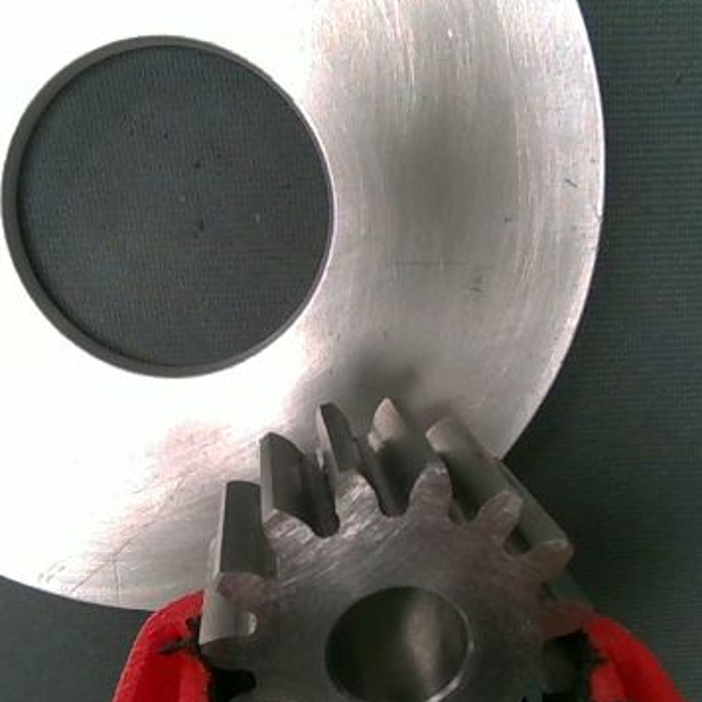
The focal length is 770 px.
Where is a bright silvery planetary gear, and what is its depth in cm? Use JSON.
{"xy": [389, 626], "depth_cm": 8.5}
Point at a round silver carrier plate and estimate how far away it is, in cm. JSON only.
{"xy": [436, 213], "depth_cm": 12.3}
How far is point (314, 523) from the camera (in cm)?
8.0
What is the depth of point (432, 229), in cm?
12.4
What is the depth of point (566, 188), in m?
0.12
